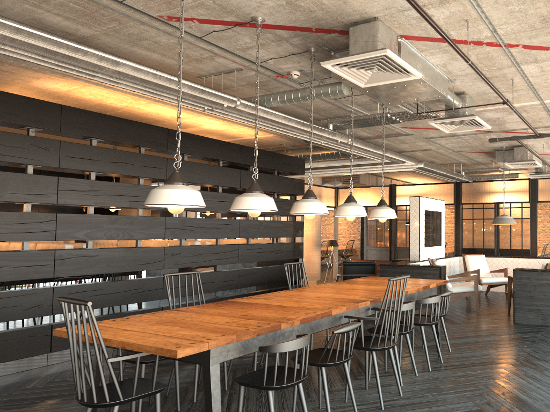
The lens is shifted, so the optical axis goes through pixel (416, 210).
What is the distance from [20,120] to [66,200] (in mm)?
880

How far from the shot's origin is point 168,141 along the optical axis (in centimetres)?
585

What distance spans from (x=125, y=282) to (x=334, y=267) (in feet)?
26.8

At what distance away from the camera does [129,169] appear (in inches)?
212

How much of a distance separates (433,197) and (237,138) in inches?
217

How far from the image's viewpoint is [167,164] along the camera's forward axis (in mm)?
5825

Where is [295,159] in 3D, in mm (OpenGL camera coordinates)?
(-2185, 929, -8055)

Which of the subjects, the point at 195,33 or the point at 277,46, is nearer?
the point at 195,33

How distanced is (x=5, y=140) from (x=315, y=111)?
3.31 metres

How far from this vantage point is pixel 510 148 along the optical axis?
9.08m

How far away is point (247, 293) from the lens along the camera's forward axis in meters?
7.04

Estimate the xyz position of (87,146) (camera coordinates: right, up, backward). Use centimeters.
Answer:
(-366, 72, -497)

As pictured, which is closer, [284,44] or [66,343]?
[284,44]

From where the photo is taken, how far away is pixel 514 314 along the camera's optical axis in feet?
22.5

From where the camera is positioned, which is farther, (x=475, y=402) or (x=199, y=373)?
(x=199, y=373)

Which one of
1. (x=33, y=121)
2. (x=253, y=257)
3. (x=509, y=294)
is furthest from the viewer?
(x=509, y=294)

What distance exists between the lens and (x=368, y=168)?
9381mm

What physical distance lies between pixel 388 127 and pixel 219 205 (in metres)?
2.82

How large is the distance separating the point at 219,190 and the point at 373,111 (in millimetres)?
2612

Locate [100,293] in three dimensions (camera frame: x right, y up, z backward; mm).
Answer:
(-3577, -944, -5062)

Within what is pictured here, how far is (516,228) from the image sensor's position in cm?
1217

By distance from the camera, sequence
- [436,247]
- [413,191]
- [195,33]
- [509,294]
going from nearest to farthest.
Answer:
[195,33] < [509,294] < [436,247] < [413,191]

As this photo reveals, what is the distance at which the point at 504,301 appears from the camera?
29.4 feet
